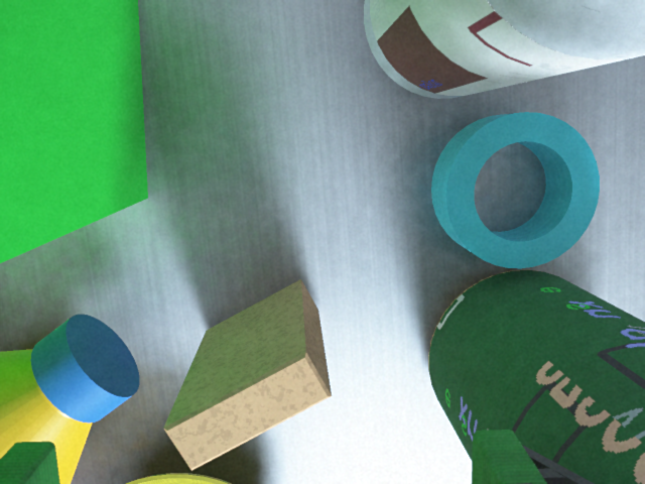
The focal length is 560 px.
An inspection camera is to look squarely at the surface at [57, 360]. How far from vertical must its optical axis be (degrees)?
32
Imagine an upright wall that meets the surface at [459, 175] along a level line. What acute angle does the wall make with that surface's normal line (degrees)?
0
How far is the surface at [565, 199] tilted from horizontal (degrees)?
89
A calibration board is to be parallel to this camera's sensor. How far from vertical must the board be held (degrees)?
79
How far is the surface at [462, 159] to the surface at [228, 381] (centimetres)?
9.7
